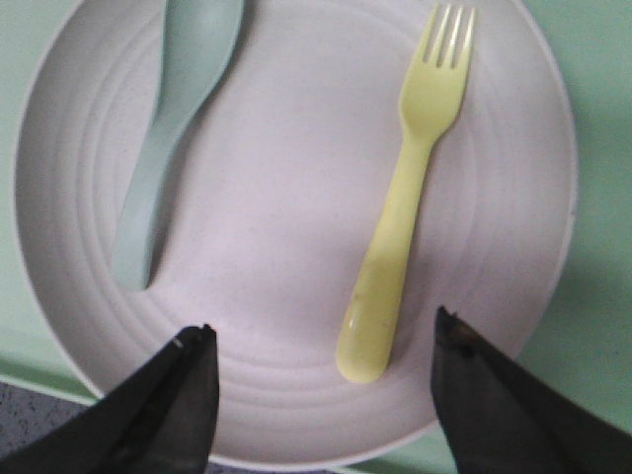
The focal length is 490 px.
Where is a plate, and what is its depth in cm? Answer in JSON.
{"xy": [288, 155], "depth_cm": 22.1}
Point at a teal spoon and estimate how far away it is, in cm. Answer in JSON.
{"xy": [200, 34], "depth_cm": 21.4}
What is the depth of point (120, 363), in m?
0.208
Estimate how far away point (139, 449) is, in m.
0.072
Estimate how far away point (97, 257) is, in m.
0.222
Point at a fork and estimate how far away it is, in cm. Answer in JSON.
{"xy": [431, 98], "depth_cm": 21.2}
